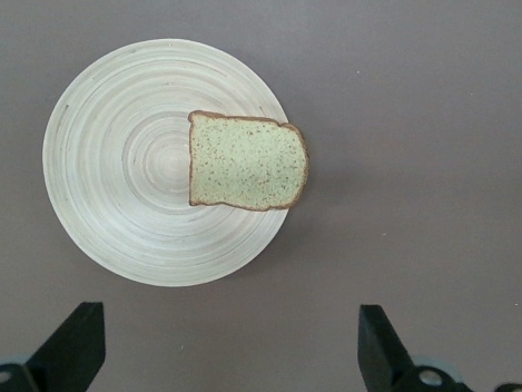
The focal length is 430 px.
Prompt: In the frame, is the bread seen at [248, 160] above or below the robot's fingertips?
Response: above

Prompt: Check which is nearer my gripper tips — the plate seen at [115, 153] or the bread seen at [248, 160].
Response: the bread

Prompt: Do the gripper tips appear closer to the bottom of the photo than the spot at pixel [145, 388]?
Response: no

